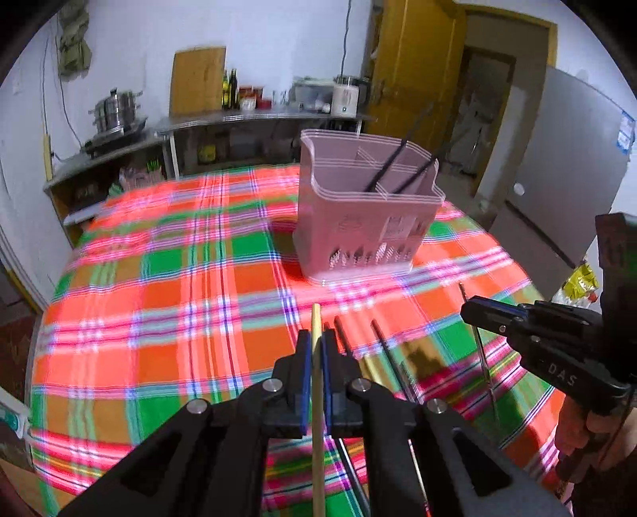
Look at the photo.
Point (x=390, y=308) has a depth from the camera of 25.6 centimeters.
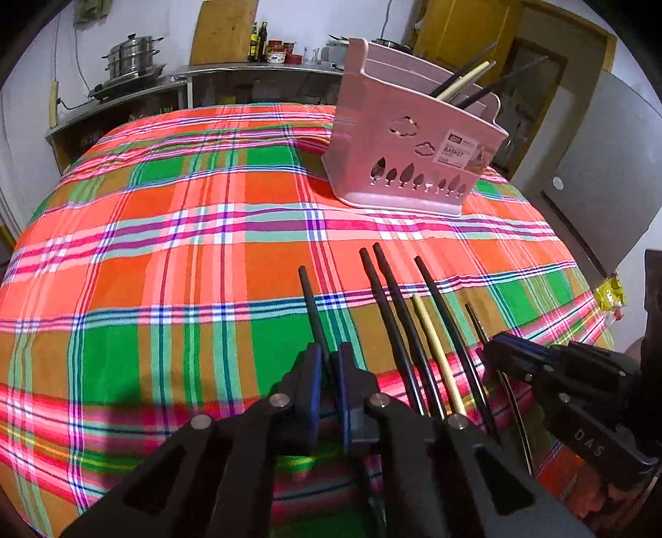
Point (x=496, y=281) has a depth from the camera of 18.9 centimeters.
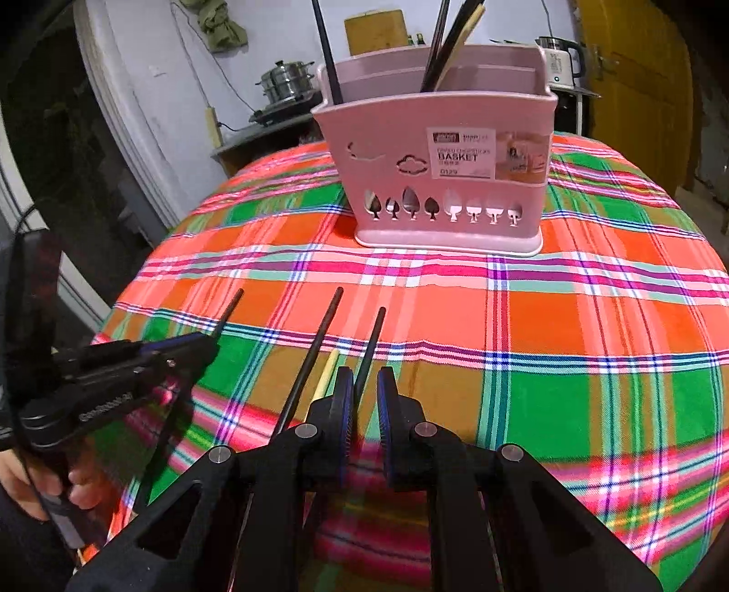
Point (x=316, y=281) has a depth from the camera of 19.6 centimeters.
